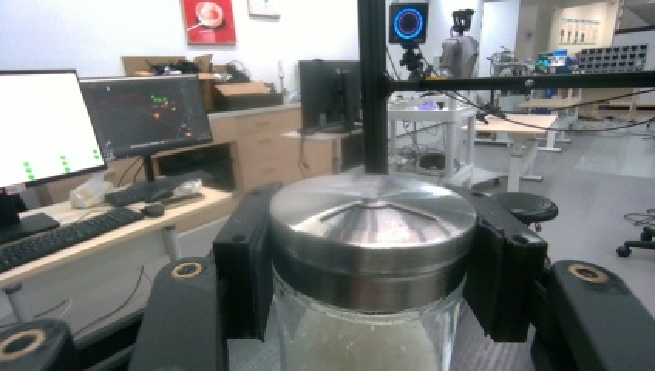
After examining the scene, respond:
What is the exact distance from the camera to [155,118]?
1.411m

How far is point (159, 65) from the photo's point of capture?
2574 mm

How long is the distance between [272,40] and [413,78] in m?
2.500

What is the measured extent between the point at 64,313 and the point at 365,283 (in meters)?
2.317

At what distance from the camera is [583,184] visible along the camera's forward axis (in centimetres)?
307.3

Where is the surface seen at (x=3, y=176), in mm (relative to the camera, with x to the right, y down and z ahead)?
(-997, -30, 1026)

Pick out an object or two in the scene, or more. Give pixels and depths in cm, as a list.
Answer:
- jar (371, 232): 7.2 cm

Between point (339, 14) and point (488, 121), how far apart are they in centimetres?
218.6

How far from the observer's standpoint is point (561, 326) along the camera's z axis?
0.198ft

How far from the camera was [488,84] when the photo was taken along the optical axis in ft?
3.499

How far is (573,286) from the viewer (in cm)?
6.2

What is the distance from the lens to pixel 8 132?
3.354 feet

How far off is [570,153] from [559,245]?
8.357 feet

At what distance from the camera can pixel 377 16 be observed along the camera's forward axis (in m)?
1.233

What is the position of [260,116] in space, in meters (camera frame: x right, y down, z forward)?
(-0.573, -0.589, 2.828)

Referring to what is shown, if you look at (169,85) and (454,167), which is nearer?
(169,85)

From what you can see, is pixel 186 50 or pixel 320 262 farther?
pixel 186 50

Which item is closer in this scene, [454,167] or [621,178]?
[454,167]
